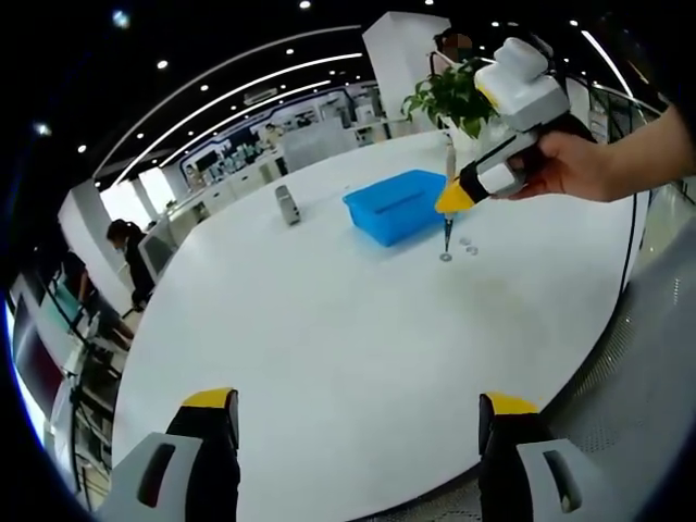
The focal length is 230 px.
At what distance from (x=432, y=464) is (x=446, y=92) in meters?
0.800

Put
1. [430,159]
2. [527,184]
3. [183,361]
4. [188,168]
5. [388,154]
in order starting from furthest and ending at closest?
[188,168] > [388,154] > [430,159] > [183,361] > [527,184]

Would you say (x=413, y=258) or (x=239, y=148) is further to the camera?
(x=239, y=148)

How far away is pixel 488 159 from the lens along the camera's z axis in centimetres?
16.0

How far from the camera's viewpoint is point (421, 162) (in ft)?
1.951

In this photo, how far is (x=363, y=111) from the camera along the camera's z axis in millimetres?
2675

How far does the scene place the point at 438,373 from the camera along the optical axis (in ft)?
0.582

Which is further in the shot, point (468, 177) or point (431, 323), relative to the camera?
point (431, 323)

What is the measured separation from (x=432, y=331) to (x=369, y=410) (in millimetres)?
94

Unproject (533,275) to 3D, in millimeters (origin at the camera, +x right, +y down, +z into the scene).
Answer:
(203, -9, 217)

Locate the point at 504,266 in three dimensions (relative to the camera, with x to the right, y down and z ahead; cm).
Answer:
(17.1, -1.9, 23.9)

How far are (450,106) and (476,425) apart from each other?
2.478 feet

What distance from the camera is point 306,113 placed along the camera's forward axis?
4352 millimetres

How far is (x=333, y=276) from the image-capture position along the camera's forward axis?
1.013ft

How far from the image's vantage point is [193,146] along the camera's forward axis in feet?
12.473

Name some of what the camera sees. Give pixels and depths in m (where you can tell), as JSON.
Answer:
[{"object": "container", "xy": [397, 204]}, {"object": "washers", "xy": [445, 257], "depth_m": 0.279}]

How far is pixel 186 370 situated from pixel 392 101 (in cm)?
376.4

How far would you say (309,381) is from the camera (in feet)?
0.667
